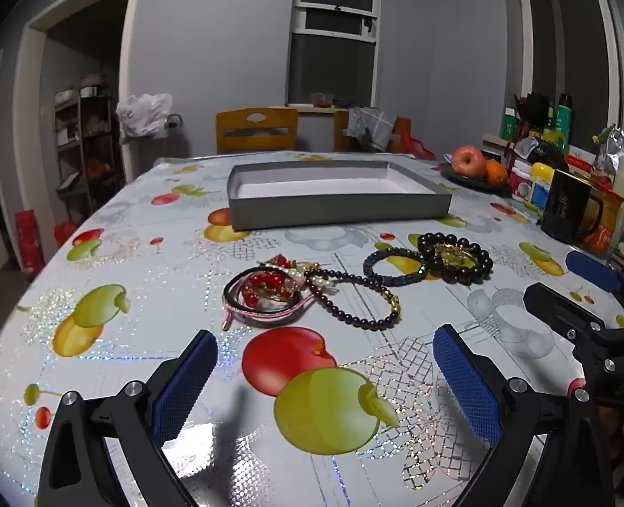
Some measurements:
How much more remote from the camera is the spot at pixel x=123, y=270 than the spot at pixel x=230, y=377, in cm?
8.2cm

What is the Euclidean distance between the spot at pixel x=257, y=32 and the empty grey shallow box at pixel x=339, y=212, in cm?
138.6cm

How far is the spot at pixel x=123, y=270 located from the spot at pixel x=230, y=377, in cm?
17.0cm

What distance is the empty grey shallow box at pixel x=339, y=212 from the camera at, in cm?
29.5cm

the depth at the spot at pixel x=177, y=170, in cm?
56.9cm

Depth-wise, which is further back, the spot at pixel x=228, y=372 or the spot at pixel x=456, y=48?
the spot at pixel x=456, y=48

